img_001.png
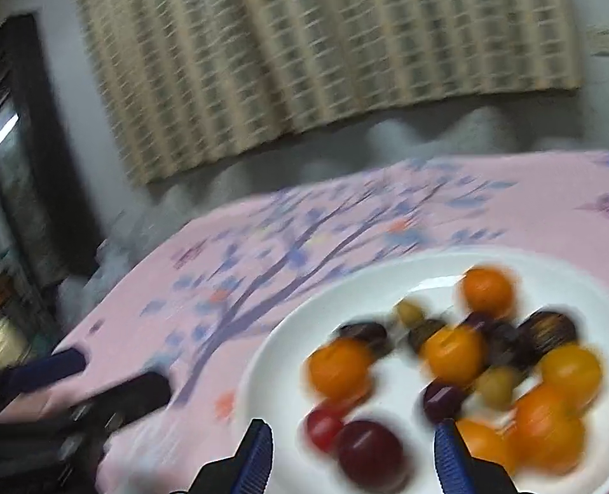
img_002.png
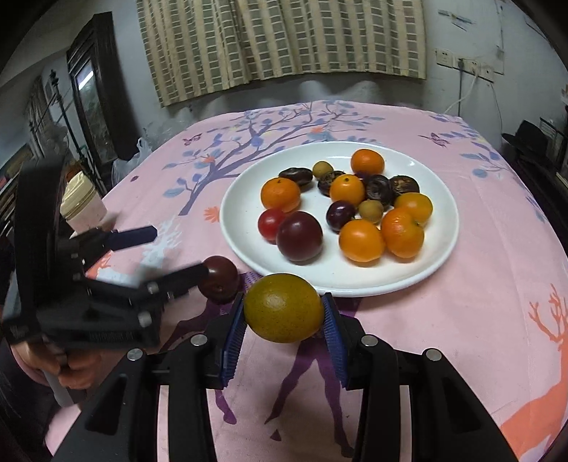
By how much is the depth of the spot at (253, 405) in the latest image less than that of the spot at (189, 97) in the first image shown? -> 107.4 cm
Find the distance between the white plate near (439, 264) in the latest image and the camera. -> 13.5 cm
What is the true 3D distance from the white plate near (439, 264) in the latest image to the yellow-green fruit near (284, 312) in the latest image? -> 12.2 cm
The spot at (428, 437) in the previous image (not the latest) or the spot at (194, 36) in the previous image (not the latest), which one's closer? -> the spot at (428, 437) in the previous image (not the latest)
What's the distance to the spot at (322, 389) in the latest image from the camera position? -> 12.0 cm
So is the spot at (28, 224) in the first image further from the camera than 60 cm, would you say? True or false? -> true
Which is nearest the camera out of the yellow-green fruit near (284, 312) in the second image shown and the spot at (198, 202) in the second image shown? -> the yellow-green fruit near (284, 312) in the second image shown
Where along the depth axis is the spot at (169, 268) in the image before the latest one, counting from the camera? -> 60.8 cm
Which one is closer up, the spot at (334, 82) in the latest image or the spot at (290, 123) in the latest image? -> the spot at (290, 123) in the latest image
